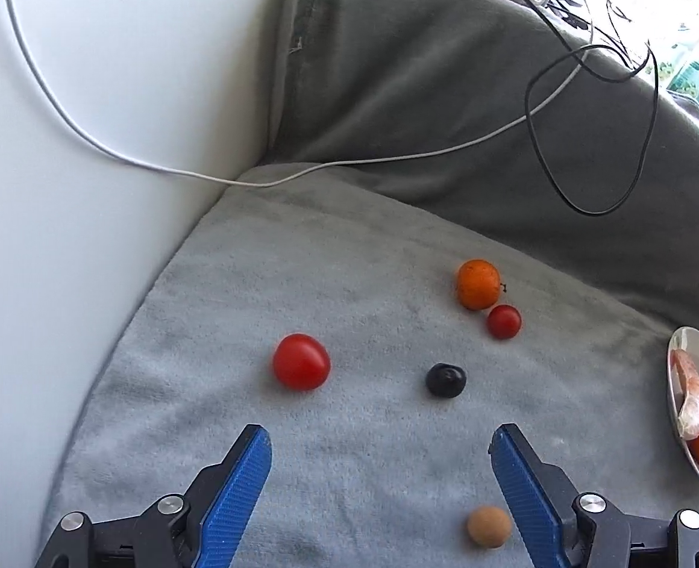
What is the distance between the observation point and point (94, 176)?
0.487 feet

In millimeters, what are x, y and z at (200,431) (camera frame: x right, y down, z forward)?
(-84, 78, 181)

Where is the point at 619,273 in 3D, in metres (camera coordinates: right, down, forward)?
(0.284, -0.021, 0.318)

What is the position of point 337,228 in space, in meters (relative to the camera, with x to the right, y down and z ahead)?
(-0.009, -0.043, 0.284)

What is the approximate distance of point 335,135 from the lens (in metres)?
0.320

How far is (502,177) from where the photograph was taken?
1.001 feet

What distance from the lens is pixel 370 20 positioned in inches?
8.96

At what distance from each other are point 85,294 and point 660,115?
1.354ft

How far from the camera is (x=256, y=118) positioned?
306 mm

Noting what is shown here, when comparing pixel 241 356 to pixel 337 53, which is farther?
pixel 337 53

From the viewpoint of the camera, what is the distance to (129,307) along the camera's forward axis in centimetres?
21.4

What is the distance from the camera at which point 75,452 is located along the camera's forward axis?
15.7 cm

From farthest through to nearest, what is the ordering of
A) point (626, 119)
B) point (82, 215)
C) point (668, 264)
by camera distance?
point (668, 264)
point (626, 119)
point (82, 215)

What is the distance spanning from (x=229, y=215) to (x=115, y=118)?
133 mm

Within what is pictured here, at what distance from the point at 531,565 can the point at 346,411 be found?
0.155 meters

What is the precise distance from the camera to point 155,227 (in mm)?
220

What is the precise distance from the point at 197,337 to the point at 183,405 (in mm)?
45

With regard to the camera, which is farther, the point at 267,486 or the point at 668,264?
the point at 668,264

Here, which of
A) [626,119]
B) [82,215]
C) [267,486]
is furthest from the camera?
[626,119]

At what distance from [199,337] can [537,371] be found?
23.5 cm

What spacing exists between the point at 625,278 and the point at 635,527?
0.358 m

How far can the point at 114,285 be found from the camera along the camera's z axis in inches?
7.60
